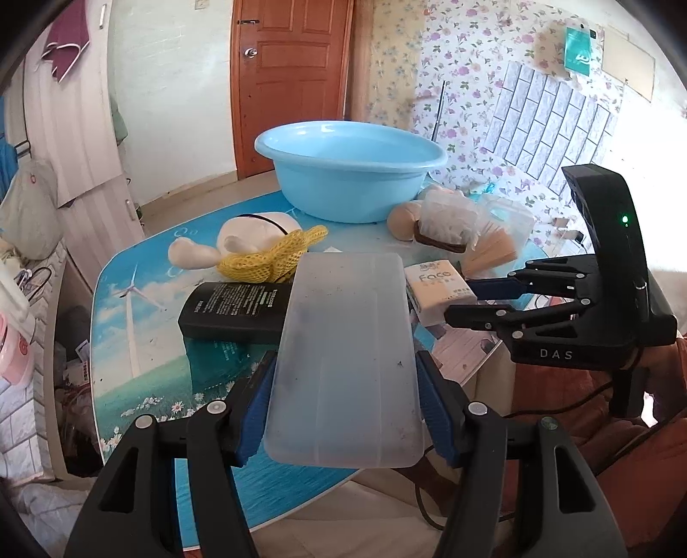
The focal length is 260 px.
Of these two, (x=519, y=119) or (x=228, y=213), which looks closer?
(x=228, y=213)

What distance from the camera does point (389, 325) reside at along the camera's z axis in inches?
4.72

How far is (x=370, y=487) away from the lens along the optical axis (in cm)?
20.2

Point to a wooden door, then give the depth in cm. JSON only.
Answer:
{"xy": [296, 77], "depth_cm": 132.9}

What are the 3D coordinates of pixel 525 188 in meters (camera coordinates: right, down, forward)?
(0.985, -0.539, 1.119)

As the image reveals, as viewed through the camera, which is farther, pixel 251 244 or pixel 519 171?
pixel 519 171

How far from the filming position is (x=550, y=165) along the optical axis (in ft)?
3.08

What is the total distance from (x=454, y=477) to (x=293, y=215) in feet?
1.28

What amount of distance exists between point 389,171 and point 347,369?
0.19 meters

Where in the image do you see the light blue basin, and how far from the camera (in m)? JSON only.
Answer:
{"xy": [350, 168], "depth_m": 0.221}

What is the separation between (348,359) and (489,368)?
0.779ft

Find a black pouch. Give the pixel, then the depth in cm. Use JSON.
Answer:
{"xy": [234, 310], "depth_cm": 18.2}

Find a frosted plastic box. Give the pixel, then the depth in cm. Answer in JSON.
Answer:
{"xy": [345, 356], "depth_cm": 11.0}

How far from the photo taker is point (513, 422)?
0.219ft

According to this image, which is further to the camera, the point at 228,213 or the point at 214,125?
the point at 214,125

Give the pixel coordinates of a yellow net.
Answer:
(270, 258)

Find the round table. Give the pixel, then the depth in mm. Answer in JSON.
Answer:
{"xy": [128, 344], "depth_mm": 178}

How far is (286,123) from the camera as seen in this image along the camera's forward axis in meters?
1.55

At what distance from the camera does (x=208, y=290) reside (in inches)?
7.78

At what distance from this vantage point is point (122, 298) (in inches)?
8.39

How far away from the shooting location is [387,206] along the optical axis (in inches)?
11.40

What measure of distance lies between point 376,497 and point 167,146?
1.74 m

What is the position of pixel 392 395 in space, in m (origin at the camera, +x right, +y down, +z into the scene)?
(0.019, 0.044, 0.100)
